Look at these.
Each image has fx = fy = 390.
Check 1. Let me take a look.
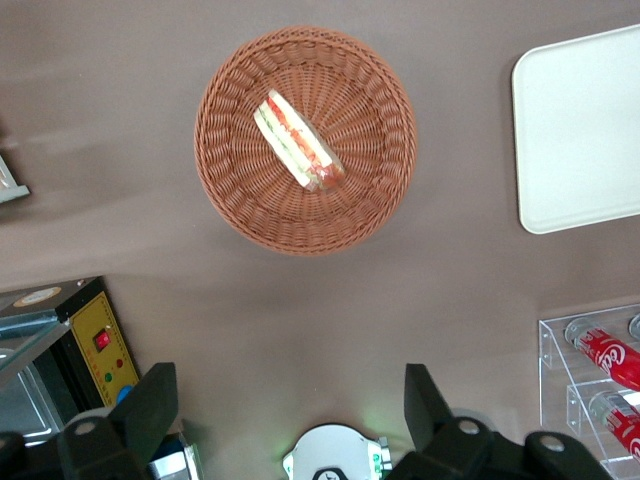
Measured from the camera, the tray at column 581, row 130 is 22.0 in away.
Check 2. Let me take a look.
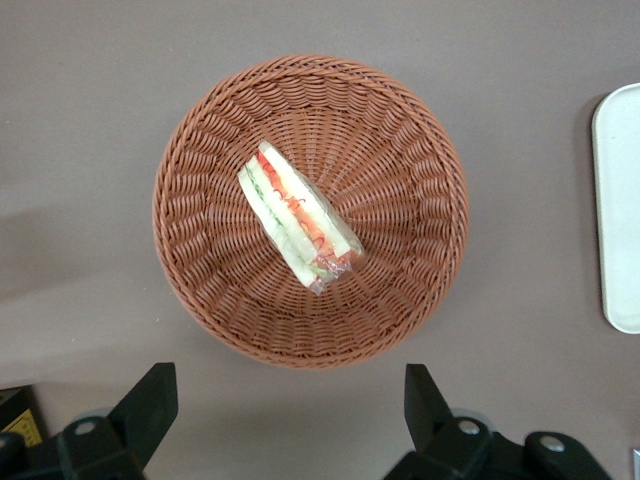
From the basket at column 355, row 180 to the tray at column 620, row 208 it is 11.2 in.
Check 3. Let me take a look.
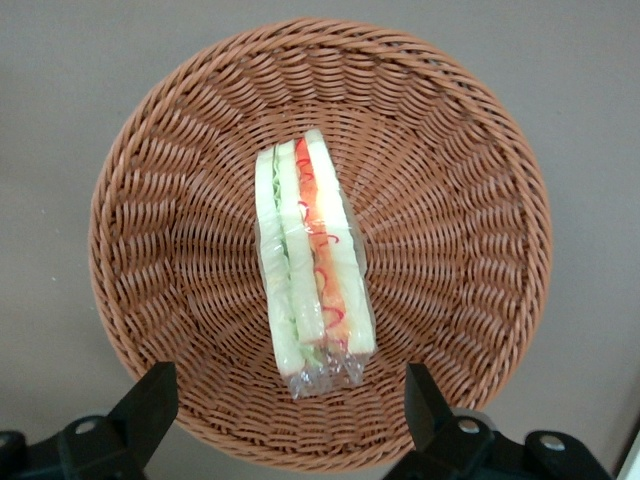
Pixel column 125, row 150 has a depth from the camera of 9.1 in.
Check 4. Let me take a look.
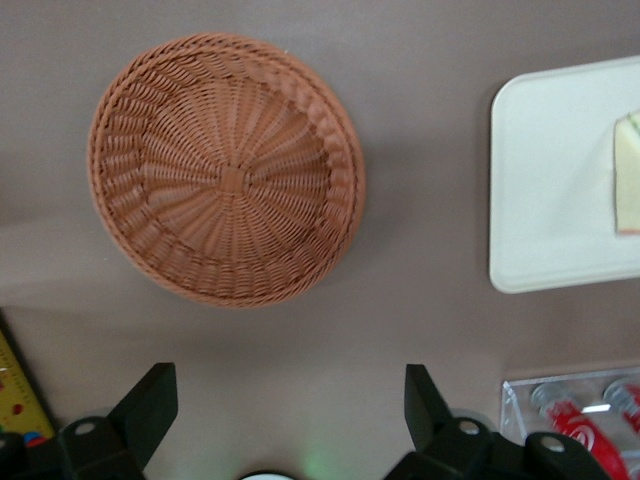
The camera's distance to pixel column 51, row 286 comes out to 20.4 in.
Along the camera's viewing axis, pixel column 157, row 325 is 21.3 in out.
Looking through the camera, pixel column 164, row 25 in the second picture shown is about 14.7 in away.
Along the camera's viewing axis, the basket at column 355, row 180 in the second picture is 15.1 in out.
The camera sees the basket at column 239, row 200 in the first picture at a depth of 22.0 in.
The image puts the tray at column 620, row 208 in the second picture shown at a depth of 16.1 in.
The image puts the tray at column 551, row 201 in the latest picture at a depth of 18.6 in.
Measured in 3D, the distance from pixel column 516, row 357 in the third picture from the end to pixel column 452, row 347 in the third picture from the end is 3.0 in.
